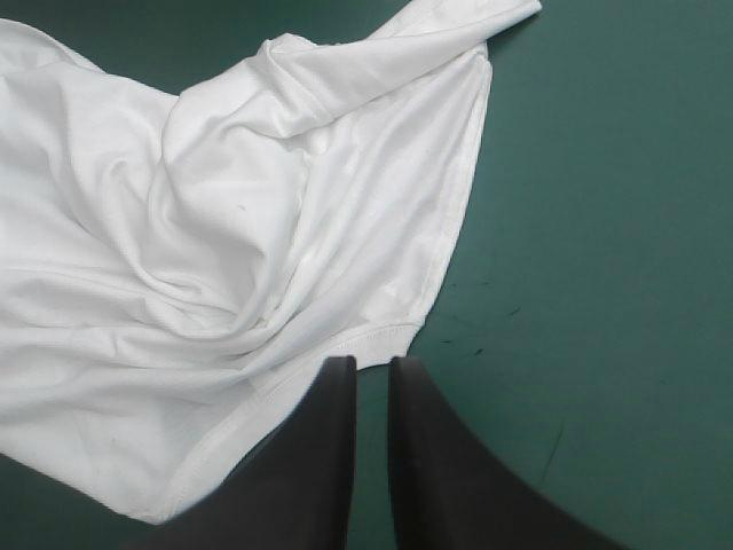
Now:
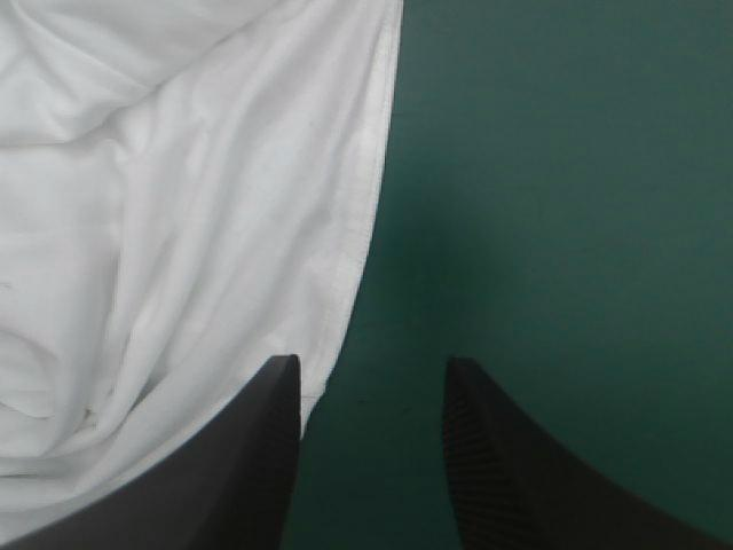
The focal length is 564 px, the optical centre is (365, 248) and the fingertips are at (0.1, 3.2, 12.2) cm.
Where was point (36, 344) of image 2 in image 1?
[253, 245]
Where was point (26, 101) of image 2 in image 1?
[268, 108]
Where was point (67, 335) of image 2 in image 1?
[271, 244]
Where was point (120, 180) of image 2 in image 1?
[305, 170]
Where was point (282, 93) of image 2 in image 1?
[410, 131]
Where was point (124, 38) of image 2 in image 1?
[327, 85]
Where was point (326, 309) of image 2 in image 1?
[428, 267]
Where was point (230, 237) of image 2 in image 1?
[366, 219]
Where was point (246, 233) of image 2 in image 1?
[377, 216]
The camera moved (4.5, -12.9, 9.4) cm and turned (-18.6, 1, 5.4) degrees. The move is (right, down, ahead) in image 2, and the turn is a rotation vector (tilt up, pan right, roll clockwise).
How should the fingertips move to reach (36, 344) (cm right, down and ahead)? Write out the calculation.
Match in image 1: (253, 245)
Lens distortion: small
With the camera's turn undone = (253, 245) rotated by (18.6, -1, -5.4) degrees = (228, 67)
Shift in y = 67 − 344 = -277 px
Pixels from centre = 67 − 248 = -181 px
Depth = (focal length × move down − pixels from centre × move ahead) ÷ shift = (564 × (-12.9) − (-181) × 9.4) ÷ (-277) = (-7275.6 − (-1701.4)) ÷ (-277) = -5574.2 ÷ (-277) = 20.1 cm
Right of the camera = (x − centre x) × depth ÷ focal length = (36 − 365) × 20.1 ÷ 564 = -11.7 cm
Down from the camera = (y − centre y) × depth ÷ focal length = (344 − 248) × 20.1 ÷ 564 = 3.4 cm
From the fingertips = (right, down, depth) − fingertips = (-11.7, 3.4, 20.1) − (0.1, 3.2, 12.2) = (-11.8, 0.2, 7.9) cm
Would closing now pinch that exact spot? no
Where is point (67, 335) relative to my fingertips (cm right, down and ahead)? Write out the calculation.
Match in image 1: (271, 244)
Lens distortion: small
With the camera's turn undone = (271, 244) rotated by (18.6, -1, -5.4) degrees = (246, 64)
Shift in y = 64 − 335 = -271 px
Pixels from centre = 64 − 248 = -184 px
Depth = (focal length × move down − pixels from centre × move ahead) ÷ shift = (564 × (-12.9) − (-184) × 9.4) ÷ (-271) = (-7275.6 − (-1729.6)) ÷ (-271) = -5546 ÷ (-271) = 20.5 cm
Right of the camera = (x − centre x) × depth ÷ focal length = (67 − 365) × 20.5 ÷ 564 = -10.8 cm
Down from the camera = (y − centre y) × depth ÷ focal length = (335 − 248) × 20.5 ÷ 564 = 3.2 cm
From the fingertips = (right, down, depth) − fingertips = (-10.8, 3.2, 20.5) − (0.1, 3.2, 12.2) = (-10.9, 0.0, 8.3) cm
Would closing now pinch that exact spot? no
